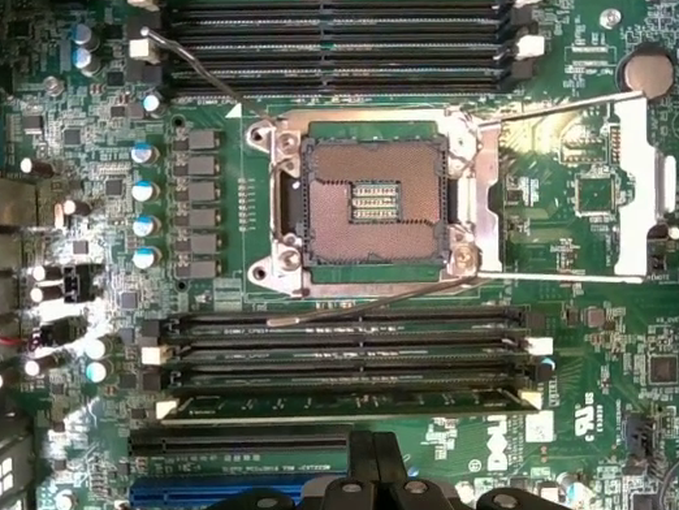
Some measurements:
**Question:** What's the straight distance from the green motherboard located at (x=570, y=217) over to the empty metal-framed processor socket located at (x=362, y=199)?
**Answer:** 87 millimetres

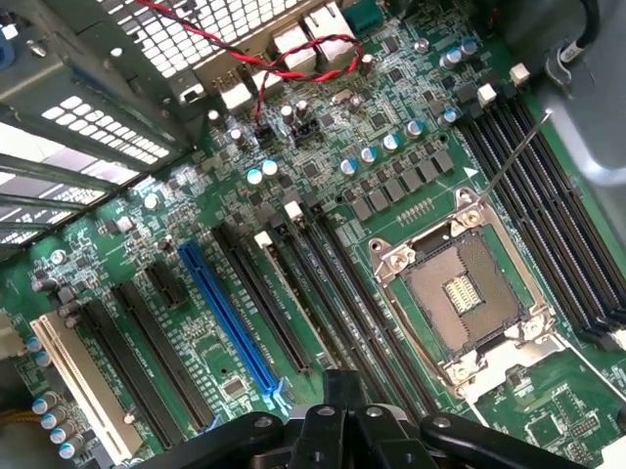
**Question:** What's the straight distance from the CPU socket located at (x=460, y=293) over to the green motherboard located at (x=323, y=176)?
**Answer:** 100 millimetres

